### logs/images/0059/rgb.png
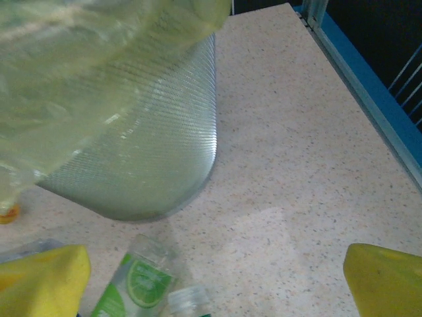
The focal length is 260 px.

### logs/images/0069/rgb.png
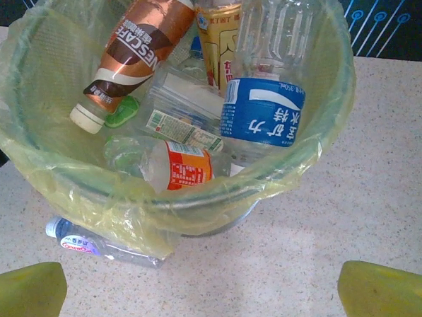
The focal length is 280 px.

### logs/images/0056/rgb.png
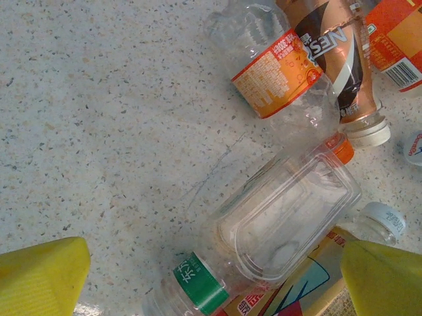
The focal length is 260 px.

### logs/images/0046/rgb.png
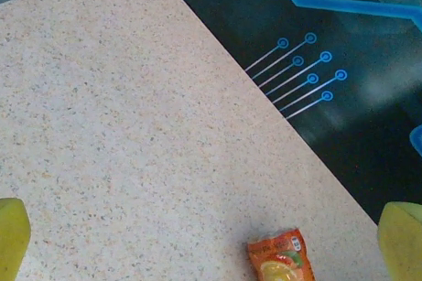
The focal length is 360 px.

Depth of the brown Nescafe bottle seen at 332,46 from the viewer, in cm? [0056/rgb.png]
19.5 cm
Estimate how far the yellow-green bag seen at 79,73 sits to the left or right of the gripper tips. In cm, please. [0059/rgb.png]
6.1 cm left
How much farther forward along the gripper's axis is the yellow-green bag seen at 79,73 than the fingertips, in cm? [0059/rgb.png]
5.2 cm
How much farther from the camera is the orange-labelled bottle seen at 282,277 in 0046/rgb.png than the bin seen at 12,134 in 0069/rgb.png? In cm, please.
20.4 cm
